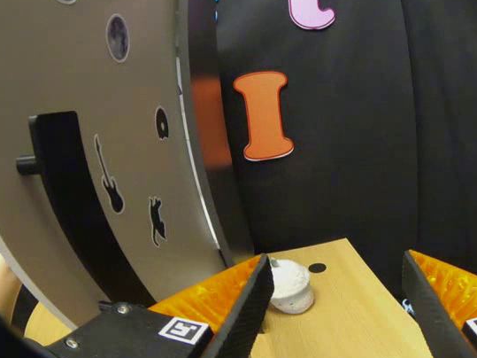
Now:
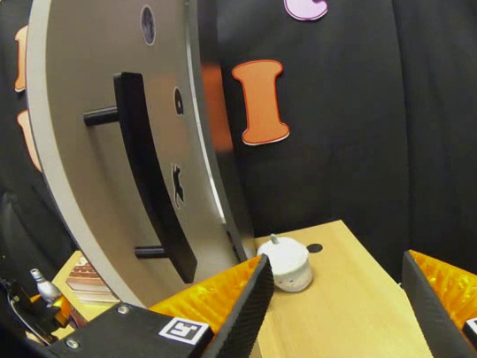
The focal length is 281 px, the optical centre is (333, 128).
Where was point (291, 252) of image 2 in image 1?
[292, 275]
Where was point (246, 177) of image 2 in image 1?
[246, 195]
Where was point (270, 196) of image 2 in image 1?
[271, 213]
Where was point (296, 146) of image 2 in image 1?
[301, 162]
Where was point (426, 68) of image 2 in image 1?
[437, 80]
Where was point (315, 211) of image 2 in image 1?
[319, 229]
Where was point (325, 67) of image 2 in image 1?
[331, 79]
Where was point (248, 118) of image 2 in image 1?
[250, 132]
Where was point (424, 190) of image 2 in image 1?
[433, 208]
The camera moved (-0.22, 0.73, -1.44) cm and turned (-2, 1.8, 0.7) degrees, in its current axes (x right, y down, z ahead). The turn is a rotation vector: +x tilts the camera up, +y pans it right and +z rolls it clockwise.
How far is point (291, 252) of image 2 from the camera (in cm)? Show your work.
In image 1: (292, 275)
Lens distortion: too large to triangulate
Depth by eye ≈ 18.7 cm
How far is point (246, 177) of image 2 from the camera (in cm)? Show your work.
In image 1: (246, 195)
Lens distortion: too large to triangulate
Depth by eye ≈ 27.9 cm
